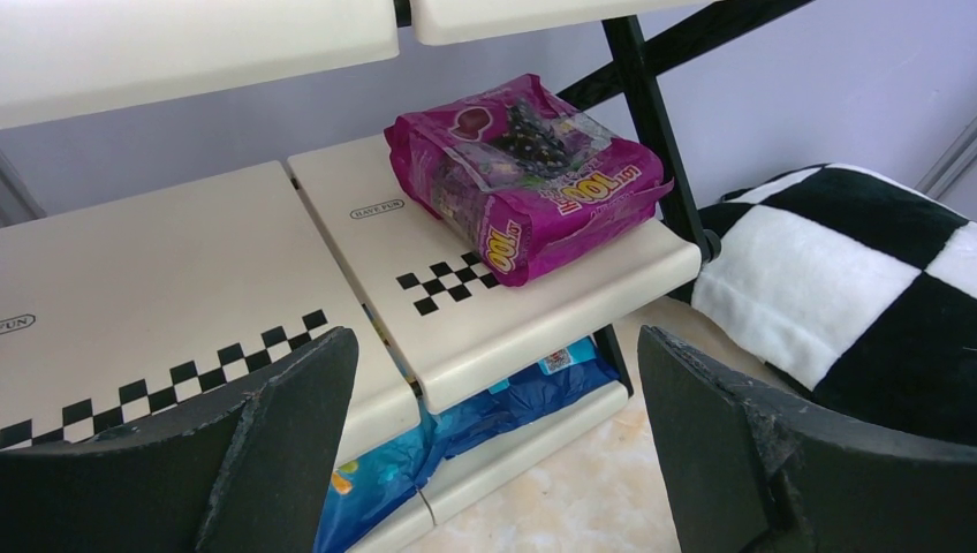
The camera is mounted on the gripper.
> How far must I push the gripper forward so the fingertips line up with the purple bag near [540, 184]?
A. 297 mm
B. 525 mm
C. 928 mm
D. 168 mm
D
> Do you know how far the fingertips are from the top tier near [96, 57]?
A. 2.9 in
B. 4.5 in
B
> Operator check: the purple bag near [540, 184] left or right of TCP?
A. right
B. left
A
